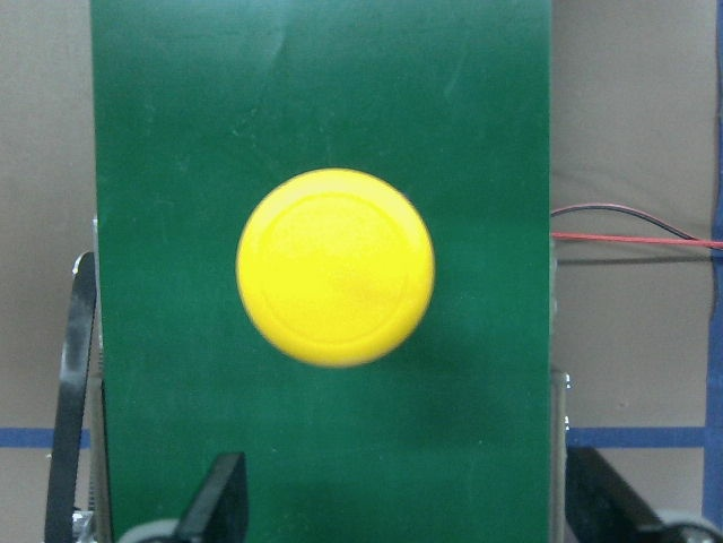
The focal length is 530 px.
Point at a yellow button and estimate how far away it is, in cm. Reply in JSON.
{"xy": [334, 259], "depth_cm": 13.0}
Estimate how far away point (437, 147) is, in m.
0.169
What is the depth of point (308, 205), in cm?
13.2
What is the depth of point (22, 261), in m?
0.252
